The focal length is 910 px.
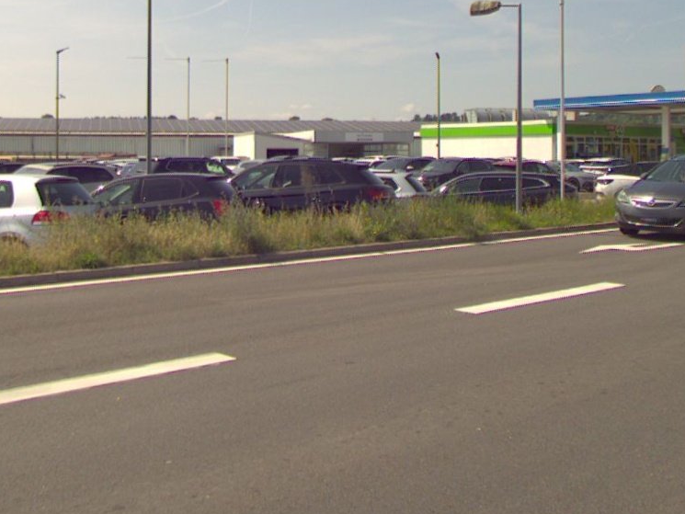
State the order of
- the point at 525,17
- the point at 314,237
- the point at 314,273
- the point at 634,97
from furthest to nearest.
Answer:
the point at 634,97
the point at 525,17
the point at 314,237
the point at 314,273

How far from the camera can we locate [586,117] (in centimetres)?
6977

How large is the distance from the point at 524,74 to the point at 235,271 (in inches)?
360

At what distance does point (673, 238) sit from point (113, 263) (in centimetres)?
1042

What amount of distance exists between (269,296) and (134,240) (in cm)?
265

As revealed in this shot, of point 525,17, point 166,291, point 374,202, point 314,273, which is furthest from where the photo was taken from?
point 525,17

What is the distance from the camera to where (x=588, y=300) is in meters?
9.70

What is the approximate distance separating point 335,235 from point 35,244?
4478 mm

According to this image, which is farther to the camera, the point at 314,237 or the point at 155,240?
the point at 314,237

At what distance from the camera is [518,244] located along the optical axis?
14820mm

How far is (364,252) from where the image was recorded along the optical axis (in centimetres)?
1296

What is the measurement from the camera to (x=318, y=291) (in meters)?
9.50

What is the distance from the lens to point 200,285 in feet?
31.4

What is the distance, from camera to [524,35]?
17.6m

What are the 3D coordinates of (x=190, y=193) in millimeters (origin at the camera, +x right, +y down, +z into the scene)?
(-2345, -930, 13952)

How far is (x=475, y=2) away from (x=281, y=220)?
737 centimetres

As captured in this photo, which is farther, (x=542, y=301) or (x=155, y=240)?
(x=155, y=240)

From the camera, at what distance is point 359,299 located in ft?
30.1

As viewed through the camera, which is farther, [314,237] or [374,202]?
[374,202]

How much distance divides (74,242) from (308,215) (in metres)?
4.07

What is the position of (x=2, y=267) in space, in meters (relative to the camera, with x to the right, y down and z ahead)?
(-3.56, 0.13, 9.23)

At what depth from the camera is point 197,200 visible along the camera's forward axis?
45.3 ft

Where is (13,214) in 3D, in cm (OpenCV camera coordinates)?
(-431, -50, 1151)
